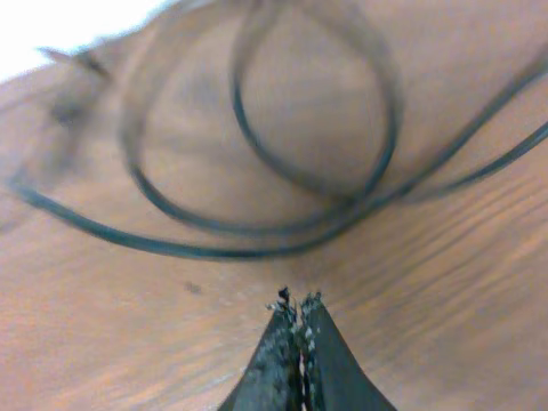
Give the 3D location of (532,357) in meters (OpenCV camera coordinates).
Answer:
(0.126, 0.074, 0.174)

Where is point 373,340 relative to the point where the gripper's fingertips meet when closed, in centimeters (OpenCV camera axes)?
(4.7, 3.5, 9.2)

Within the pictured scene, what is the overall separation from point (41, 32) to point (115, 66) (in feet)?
0.15

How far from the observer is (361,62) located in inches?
9.22

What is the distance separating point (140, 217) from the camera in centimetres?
22.4

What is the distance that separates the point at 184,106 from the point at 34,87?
11.3cm

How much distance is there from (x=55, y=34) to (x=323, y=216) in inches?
8.29

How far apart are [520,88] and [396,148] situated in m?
0.08

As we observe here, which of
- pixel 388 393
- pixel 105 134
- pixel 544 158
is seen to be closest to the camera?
pixel 388 393

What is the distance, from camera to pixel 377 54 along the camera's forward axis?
0.769 feet

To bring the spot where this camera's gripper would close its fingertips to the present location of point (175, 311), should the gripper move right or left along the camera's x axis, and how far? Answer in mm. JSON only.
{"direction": "left", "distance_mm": 58}

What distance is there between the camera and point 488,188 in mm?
200

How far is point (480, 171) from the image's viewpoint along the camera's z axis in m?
0.20

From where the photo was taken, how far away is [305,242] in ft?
0.68

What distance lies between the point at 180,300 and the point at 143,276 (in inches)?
1.06

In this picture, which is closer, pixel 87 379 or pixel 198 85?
pixel 87 379

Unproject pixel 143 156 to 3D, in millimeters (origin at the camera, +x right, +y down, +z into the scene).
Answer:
(-82, -31, 236)

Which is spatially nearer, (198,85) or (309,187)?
(309,187)

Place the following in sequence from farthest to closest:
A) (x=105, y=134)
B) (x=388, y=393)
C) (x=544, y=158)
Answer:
(x=105, y=134), (x=544, y=158), (x=388, y=393)

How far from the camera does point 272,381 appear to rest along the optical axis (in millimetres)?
61

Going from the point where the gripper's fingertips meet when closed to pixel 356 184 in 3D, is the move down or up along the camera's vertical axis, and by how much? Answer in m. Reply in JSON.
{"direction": "up", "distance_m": 0.047}

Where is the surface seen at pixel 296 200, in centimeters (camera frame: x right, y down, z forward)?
(1.3, -0.3, 21.4)

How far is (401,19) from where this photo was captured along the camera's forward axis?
239 millimetres

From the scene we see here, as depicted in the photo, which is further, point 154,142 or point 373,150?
point 154,142

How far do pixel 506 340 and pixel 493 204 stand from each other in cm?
7.0

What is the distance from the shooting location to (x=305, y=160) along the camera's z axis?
8.66 inches

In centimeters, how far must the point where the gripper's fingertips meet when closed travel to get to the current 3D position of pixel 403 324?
11.4
